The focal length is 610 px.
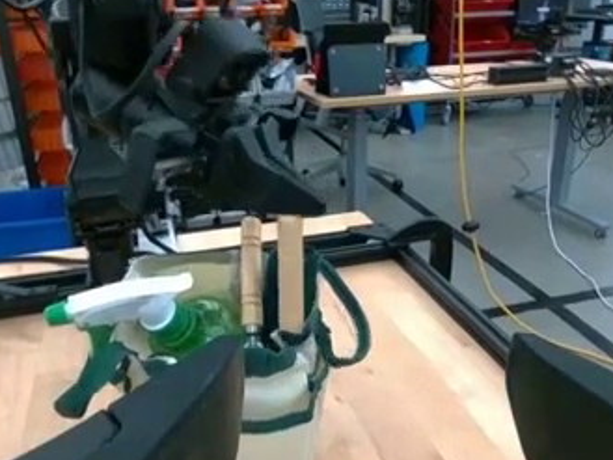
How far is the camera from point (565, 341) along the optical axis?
2146mm

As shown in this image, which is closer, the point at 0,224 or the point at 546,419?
the point at 546,419

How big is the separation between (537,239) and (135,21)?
288.4 centimetres

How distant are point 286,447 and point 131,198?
0.186 meters

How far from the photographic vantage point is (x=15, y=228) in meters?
2.202

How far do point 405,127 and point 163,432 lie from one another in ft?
17.194

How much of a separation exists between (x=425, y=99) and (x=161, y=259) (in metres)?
2.080

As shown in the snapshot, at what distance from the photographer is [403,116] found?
16.822 feet

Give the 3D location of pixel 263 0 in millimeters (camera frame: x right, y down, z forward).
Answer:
(-158, -843, 2249)

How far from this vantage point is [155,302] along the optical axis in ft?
1.328

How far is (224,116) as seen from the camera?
1.354ft

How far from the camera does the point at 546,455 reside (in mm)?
89

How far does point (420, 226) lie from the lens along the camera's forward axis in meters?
0.817

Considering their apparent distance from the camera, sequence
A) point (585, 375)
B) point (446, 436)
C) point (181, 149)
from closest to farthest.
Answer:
point (585, 375), point (181, 149), point (446, 436)

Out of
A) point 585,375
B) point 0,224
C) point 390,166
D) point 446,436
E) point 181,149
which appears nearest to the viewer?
point 585,375

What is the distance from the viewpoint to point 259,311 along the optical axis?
456 millimetres

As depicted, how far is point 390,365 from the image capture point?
0.592 metres

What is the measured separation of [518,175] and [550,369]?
13.401 ft

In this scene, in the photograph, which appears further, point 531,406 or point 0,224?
point 0,224

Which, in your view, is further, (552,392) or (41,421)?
(41,421)

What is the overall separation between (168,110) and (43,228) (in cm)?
201.3

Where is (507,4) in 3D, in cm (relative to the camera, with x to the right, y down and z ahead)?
(173.1, -193.5, 521.0)

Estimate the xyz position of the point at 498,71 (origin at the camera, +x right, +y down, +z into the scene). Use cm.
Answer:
(84.3, -69.3, 265.3)
